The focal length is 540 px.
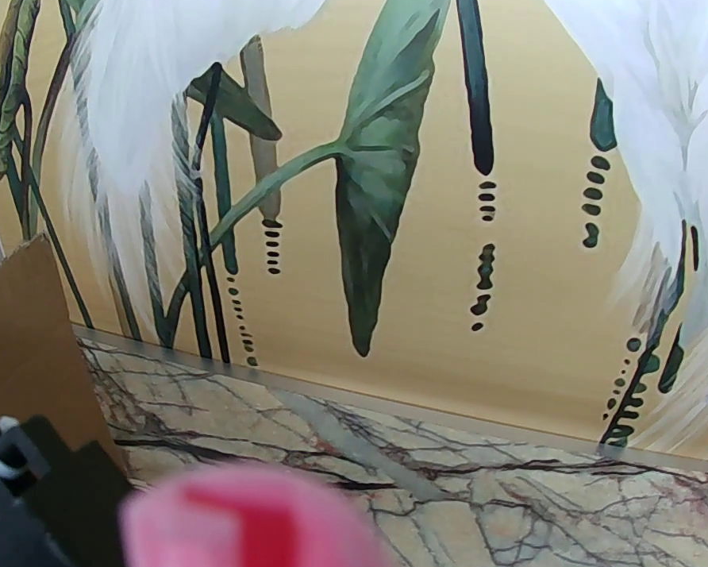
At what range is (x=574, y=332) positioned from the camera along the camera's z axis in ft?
1.40

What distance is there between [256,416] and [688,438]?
437 millimetres

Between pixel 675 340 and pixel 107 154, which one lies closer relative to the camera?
pixel 675 340

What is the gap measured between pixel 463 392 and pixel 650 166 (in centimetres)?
27.0

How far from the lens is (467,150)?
386 mm

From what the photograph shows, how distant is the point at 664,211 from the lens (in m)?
0.35

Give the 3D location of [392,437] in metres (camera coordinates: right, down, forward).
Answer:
(0.036, 0.134, 0.459)

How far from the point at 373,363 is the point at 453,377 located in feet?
0.26

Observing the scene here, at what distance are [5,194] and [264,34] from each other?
1.357ft

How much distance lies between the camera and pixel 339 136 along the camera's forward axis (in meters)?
0.41

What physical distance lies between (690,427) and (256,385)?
1.469 feet

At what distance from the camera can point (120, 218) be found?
51.9cm

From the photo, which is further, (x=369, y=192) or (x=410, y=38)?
(x=369, y=192)

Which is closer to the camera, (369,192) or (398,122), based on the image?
(398,122)

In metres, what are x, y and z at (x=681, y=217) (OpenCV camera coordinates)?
(0.261, -0.055, 0.350)

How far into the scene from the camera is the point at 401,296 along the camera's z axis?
1.520ft

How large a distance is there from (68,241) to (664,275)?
2.030 ft

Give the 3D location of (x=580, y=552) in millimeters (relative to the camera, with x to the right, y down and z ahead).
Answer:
(187, 201, 345)

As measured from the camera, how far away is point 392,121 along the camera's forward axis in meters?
0.39

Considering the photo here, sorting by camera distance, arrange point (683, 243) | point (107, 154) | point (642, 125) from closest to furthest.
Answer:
point (642, 125) → point (683, 243) → point (107, 154)

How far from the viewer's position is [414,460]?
0.43 metres

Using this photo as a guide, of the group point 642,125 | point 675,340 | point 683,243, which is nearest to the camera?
point 642,125

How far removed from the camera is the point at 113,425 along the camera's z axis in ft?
1.49
